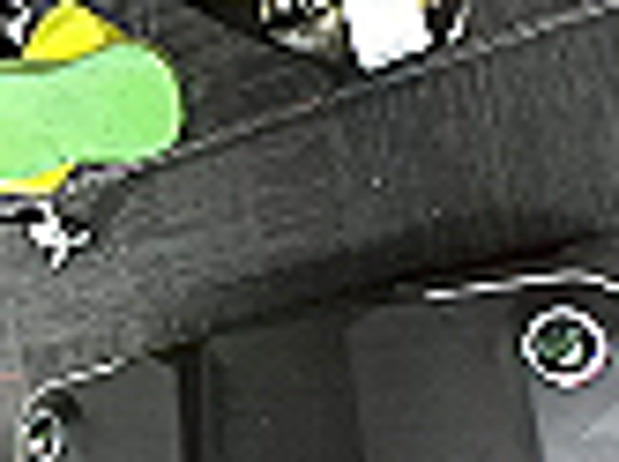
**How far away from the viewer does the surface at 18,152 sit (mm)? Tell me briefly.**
From where the picture was taken, the surface at 18,152 is about 671mm away.

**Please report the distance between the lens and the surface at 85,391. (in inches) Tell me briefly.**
The camera is separated from the surface at 85,391 by 27.2in.

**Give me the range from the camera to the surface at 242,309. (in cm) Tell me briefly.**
Measured from the camera, the surface at 242,309 is 93.1cm away.

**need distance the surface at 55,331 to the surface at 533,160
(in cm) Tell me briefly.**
The distance of the surface at 55,331 from the surface at 533,160 is about 80.6cm.

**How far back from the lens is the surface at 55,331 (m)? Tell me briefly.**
From where the picture was taken, the surface at 55,331 is about 1.094m away.

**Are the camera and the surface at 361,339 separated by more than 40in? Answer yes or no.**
No.

